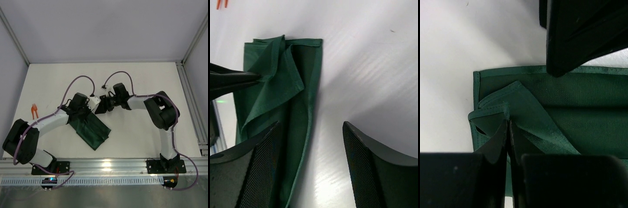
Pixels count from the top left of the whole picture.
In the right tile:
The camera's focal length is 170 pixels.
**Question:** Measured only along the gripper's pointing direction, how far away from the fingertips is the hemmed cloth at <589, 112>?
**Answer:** 0.017 meters.

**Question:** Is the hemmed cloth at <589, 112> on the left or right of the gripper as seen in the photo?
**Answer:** Right.

